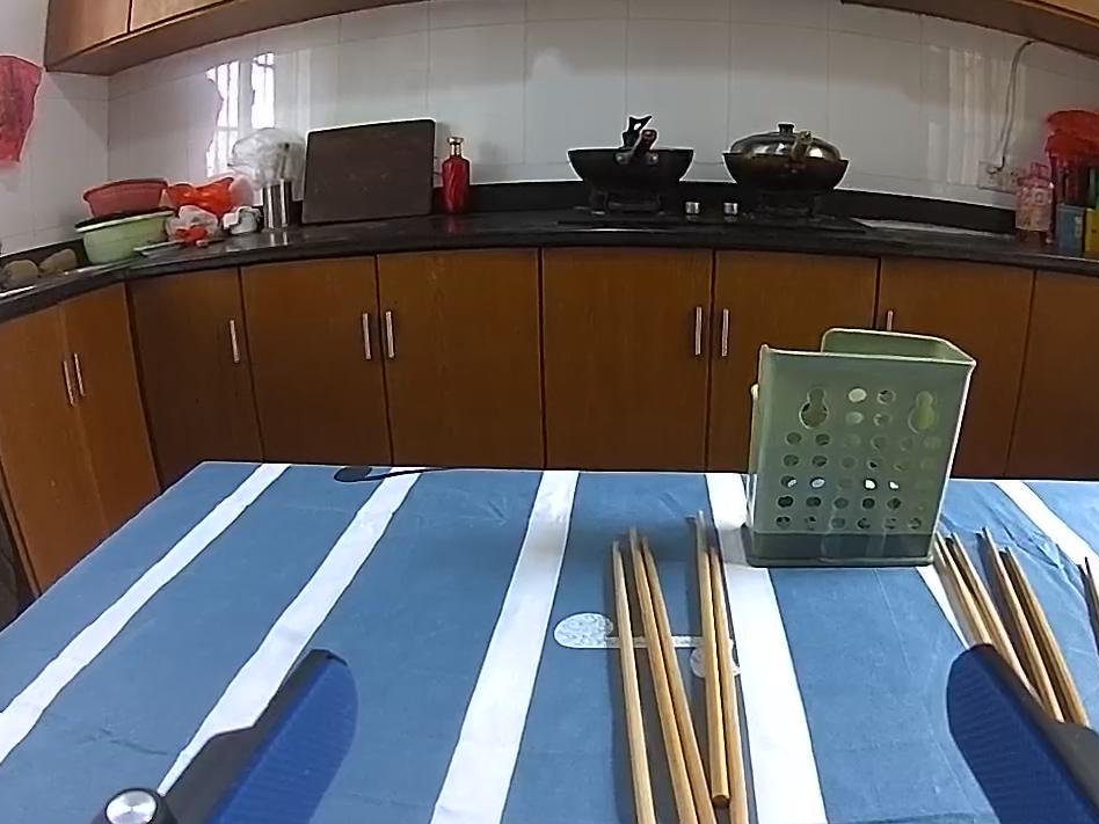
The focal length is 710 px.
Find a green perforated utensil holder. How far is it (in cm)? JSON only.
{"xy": [854, 428], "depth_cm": 42.4}
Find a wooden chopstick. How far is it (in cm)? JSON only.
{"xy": [623, 615], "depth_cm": 39.7}
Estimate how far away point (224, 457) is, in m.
1.671
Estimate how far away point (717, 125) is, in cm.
193.9
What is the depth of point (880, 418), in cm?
42.3
